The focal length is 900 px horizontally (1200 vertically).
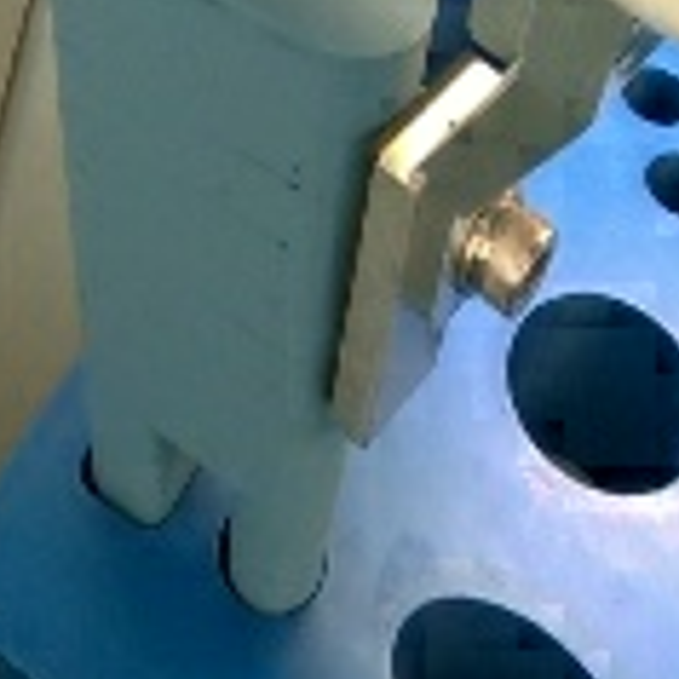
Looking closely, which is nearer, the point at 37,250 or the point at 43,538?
the point at 43,538

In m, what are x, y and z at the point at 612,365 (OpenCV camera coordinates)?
(0.066, 0.005, 0.237)

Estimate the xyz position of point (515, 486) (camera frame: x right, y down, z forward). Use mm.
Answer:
(36, 24, 199)

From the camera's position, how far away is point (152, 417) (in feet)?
0.540

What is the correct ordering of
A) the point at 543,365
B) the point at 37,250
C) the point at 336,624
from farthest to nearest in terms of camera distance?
the point at 37,250, the point at 543,365, the point at 336,624

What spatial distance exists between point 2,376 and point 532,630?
161 mm

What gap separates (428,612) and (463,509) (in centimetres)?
1.9

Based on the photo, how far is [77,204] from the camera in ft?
0.474

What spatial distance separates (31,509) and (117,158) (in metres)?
0.078

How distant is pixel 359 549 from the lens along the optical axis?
0.187 meters

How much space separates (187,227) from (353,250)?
0.026 metres

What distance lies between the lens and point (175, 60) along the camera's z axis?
0.385ft

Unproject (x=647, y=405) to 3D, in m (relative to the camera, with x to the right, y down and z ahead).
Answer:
(0.074, 0.013, 0.235)

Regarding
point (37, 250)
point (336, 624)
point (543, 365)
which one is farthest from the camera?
point (37, 250)

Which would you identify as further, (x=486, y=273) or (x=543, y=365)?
(x=543, y=365)

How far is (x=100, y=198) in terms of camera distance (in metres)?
0.140

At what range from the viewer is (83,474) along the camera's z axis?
19.3 cm

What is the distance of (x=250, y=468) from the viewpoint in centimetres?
15.5

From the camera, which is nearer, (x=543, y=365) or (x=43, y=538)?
(x=43, y=538)

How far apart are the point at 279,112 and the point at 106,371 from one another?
0.068m

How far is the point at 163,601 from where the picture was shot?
17.8 cm

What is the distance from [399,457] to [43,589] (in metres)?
0.079

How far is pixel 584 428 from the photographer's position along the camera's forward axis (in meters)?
0.251
